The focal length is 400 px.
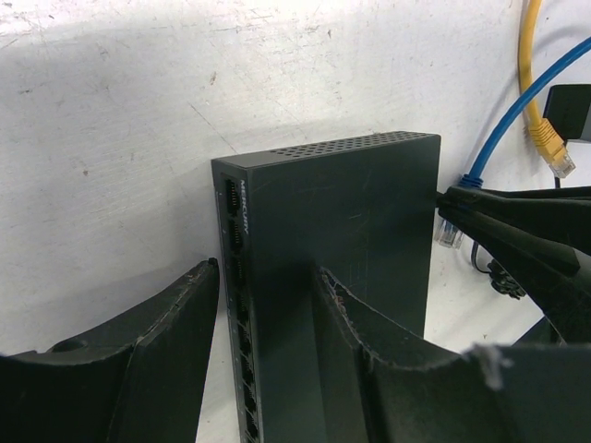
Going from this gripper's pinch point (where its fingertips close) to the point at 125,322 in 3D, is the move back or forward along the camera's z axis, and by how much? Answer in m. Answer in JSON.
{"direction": "back", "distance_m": 0.061}

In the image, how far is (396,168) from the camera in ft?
0.548

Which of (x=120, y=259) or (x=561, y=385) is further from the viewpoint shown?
(x=120, y=259)

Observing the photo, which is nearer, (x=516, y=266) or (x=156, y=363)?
(x=156, y=363)

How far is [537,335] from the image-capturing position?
38.3cm

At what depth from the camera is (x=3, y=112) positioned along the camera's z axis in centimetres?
10.4

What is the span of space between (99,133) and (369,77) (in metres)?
0.116

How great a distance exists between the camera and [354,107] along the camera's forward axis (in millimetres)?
178

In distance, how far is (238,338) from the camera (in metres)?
0.159

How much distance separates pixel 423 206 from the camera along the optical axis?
0.183 m

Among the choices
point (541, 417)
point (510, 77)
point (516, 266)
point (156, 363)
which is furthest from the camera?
point (510, 77)

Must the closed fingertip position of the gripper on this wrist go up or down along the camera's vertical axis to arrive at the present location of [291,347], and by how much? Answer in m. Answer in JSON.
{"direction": "down", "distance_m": 0.031}

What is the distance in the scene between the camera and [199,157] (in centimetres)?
14.1

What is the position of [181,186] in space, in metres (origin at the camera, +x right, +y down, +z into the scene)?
(-0.040, -0.012, 0.139)

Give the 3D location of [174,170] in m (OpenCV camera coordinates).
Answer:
(-0.042, -0.018, 0.136)

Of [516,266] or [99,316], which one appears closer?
[99,316]

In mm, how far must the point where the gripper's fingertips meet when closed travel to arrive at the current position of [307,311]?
25

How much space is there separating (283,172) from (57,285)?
8.1 cm

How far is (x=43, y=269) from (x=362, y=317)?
3.82 inches

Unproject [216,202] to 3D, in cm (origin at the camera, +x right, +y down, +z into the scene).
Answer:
(-3.0, -0.7, 14.8)

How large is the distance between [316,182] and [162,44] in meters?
0.068

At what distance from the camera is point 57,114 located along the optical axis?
111 millimetres

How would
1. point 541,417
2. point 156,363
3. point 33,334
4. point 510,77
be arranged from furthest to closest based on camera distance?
point 510,77 > point 33,334 > point 156,363 > point 541,417

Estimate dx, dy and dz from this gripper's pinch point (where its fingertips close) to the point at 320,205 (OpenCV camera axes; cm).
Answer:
(2.1, -2.5, -0.1)

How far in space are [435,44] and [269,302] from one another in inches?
5.91

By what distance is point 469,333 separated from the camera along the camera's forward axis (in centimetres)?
30.0

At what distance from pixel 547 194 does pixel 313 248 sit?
0.412 ft
